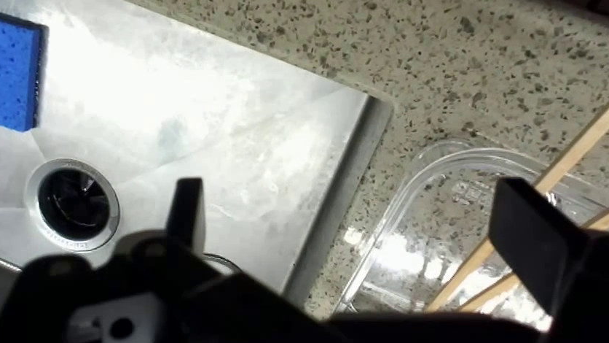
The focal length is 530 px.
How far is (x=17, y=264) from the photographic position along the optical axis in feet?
2.048

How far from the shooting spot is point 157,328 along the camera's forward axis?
0.116m

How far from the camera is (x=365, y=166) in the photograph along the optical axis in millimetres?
380

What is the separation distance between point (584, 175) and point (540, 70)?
0.246 ft

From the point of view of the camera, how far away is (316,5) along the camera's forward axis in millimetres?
335

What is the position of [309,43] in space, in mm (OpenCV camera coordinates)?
(3, -83, 344)

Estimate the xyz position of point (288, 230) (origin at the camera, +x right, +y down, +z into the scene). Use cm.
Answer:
(-1.7, 6.1, 56.3)

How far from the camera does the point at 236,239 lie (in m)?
0.577

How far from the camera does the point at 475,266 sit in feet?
1.261

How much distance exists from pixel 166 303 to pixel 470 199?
0.990ft

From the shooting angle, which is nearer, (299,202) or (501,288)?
(501,288)

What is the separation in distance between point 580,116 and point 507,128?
4.2 centimetres

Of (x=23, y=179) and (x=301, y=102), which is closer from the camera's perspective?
(x=301, y=102)

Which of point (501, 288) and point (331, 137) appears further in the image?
point (331, 137)

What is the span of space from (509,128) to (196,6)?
0.216m

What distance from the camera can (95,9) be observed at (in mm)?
508

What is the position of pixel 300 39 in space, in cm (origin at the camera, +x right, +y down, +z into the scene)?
(-0.3, -8.6, 34.4)

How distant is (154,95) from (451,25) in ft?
1.029

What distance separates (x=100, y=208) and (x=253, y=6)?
35.3 cm

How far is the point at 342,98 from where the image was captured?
0.513 m

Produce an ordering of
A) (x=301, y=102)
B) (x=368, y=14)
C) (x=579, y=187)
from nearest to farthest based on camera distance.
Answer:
(x=368, y=14) → (x=579, y=187) → (x=301, y=102)

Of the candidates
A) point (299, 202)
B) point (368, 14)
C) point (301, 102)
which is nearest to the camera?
point (368, 14)

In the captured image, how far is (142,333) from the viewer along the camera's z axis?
0.377 ft
